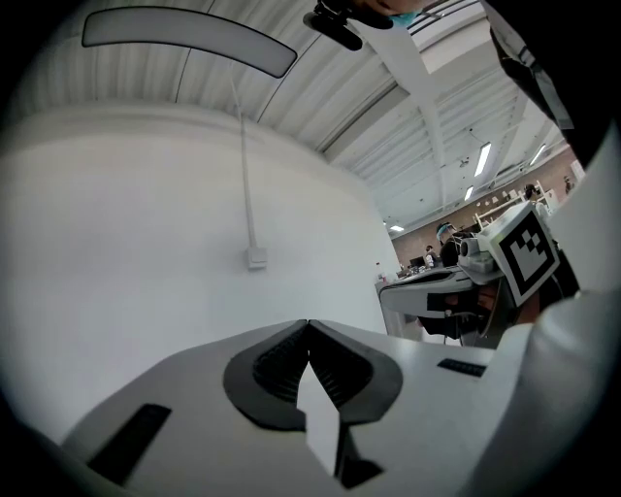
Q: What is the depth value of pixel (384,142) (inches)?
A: 59.3 in
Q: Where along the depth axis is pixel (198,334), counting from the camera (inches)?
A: 14.9 in
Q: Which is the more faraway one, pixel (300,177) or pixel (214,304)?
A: pixel (300,177)
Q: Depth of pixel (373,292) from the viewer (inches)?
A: 44.3 in
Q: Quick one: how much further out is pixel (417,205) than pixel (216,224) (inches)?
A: 123.7 in
